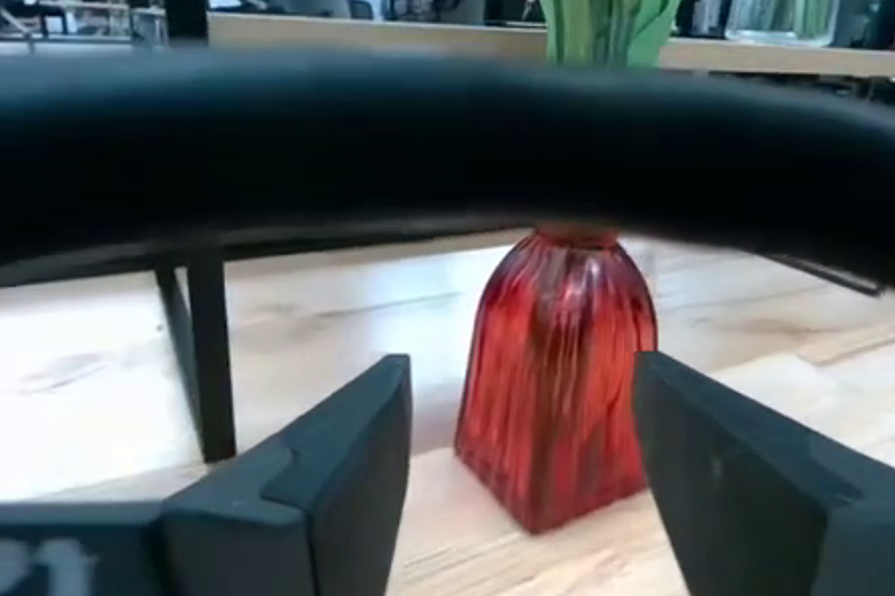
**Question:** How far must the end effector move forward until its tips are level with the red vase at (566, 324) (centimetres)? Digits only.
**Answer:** 7.6

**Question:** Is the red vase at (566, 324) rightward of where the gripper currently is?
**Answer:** Yes.

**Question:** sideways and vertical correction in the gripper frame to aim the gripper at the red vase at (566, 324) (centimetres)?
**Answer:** 1.8 right, 2.4 down

